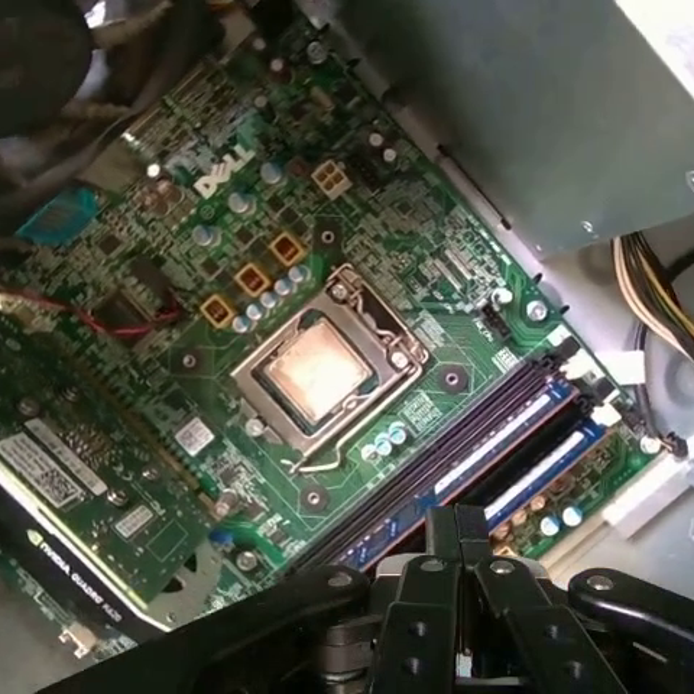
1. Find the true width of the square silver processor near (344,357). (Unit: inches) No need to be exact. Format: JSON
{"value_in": 3}
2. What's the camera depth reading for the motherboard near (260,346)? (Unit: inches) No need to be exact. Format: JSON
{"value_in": 9}
